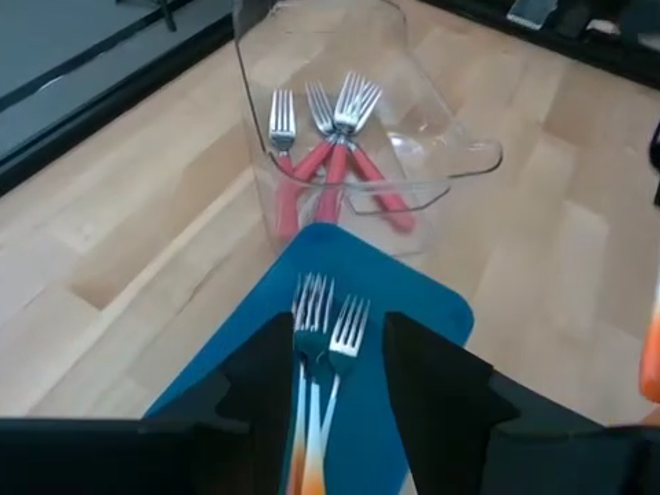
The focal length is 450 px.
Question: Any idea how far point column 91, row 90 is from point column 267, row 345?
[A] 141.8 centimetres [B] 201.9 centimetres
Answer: [B] 201.9 centimetres

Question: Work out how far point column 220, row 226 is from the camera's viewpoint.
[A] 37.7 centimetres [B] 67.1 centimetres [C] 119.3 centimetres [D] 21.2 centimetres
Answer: [A] 37.7 centimetres

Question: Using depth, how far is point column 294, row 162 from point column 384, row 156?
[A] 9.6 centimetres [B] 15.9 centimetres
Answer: [A] 9.6 centimetres

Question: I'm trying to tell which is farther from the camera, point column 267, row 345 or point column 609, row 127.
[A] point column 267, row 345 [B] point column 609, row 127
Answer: [B] point column 609, row 127

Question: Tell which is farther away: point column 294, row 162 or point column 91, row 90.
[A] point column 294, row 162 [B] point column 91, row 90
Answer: [B] point column 91, row 90

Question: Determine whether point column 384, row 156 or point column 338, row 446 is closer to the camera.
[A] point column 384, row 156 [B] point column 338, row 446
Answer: [B] point column 338, row 446

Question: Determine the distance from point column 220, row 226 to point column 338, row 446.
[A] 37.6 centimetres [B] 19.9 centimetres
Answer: [B] 19.9 centimetres

